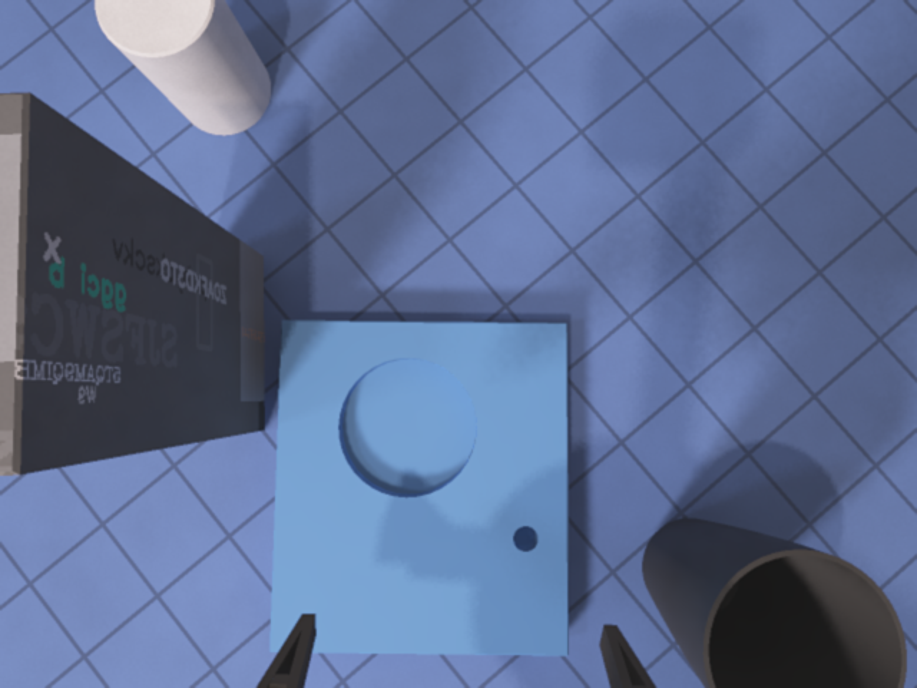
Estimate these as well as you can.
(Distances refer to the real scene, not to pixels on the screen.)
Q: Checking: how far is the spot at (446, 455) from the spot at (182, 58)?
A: About 158 millimetres
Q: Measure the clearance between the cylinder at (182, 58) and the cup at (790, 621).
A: About 218 millimetres
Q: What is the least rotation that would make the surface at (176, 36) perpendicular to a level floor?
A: About 90°
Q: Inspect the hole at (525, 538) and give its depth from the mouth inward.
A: About 9 millimetres
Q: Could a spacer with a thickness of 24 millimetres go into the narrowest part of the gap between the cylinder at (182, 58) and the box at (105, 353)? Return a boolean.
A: True
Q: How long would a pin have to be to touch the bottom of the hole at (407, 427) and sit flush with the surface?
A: About 8 millimetres
